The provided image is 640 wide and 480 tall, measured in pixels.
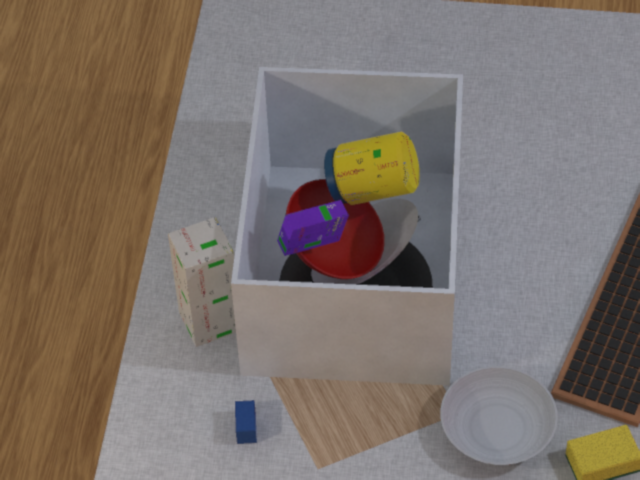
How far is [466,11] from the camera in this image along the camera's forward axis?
3.15 m

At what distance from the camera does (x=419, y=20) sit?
3.14m

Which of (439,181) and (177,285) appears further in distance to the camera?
(439,181)

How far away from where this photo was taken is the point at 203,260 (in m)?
2.60

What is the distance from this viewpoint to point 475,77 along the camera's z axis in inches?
120.22

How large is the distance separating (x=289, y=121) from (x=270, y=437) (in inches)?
19.93

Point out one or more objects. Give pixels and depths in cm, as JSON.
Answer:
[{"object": "box", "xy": [312, 227], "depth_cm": 261.5}, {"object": "bowl", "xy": [499, 415], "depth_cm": 264.6}]

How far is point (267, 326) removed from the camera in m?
2.60

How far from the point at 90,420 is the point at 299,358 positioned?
3.253ft

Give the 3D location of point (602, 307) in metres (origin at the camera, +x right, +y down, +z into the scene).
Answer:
(0.411, 0.098, 2.742)

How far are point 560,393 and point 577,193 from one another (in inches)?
14.99

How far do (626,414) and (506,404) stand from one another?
6.59 inches

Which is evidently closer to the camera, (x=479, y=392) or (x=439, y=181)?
(x=479, y=392)

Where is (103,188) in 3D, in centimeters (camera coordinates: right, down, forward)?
(-44.8, -10.7, 390.1)

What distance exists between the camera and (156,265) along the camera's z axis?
2832mm

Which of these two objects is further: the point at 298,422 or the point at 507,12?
the point at 507,12

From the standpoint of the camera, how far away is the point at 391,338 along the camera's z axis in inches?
102.52

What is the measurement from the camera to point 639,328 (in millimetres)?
2717
